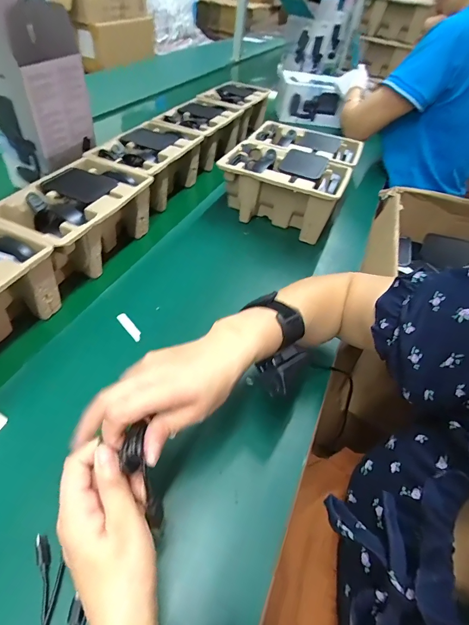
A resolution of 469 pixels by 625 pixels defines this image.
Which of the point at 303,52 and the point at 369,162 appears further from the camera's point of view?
the point at 303,52

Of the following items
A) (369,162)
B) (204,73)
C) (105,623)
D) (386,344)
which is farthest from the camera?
(204,73)

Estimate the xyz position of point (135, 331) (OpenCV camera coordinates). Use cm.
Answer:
(-13.8, 2.5, 45.4)

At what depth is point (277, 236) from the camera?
0.669 m

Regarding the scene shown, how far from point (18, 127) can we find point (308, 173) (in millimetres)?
540

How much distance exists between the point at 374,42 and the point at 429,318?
1.327 meters

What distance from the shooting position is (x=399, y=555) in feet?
0.710

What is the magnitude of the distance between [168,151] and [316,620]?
2.281 feet

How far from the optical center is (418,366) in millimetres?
277

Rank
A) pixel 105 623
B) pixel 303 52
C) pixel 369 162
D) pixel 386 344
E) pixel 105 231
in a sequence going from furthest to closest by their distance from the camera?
1. pixel 303 52
2. pixel 369 162
3. pixel 105 231
4. pixel 386 344
5. pixel 105 623

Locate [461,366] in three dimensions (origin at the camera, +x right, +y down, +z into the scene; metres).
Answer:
(0.160, 0.037, 0.245)

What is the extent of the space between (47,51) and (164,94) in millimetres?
1551

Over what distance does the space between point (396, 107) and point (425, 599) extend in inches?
37.17

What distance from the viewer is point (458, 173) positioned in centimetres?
86.9

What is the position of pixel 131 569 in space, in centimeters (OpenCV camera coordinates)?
(-6.3, 15.4, 20.2)

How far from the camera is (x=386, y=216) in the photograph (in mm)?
747

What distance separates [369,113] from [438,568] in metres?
0.950

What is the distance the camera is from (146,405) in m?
0.239

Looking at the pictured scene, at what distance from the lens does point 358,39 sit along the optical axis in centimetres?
114.8

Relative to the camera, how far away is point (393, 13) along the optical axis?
3.936 feet

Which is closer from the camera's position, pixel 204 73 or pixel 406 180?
pixel 406 180

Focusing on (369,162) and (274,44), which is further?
(274,44)

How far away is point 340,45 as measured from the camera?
7.424 feet
